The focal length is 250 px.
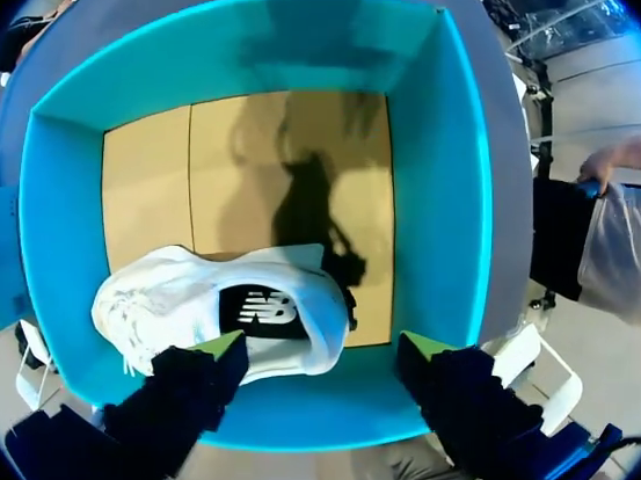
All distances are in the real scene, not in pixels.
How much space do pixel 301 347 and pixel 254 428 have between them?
0.079 m

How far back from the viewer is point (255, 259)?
225 millimetres

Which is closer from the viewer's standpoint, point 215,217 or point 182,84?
point 182,84

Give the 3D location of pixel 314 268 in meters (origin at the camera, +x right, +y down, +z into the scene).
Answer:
(-0.005, 0.024, 0.204)

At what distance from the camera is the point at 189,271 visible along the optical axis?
7.05 inches

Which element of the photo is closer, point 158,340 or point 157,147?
point 158,340

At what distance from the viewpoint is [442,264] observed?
0.156 meters

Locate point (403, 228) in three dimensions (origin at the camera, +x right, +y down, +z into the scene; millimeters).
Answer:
(79, -10, 223)

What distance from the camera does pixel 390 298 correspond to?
0.837 ft

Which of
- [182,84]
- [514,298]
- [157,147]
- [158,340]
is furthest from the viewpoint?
[514,298]

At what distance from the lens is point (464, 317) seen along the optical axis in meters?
0.126

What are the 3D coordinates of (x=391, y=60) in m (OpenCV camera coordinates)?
(0.059, -0.151, 0.159)

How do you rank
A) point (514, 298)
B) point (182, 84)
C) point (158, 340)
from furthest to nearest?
point (514, 298), point (182, 84), point (158, 340)

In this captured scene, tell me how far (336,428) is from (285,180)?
222mm

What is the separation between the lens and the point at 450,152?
13.2 cm

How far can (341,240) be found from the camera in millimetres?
244

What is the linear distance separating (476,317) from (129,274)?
11.39 inches

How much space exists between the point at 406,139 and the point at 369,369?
0.222 metres

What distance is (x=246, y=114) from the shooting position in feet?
0.727

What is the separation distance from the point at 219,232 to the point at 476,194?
226mm

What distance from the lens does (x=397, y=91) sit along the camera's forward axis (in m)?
0.197

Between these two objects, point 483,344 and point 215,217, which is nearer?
point 215,217

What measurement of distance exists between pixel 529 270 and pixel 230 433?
0.423 meters
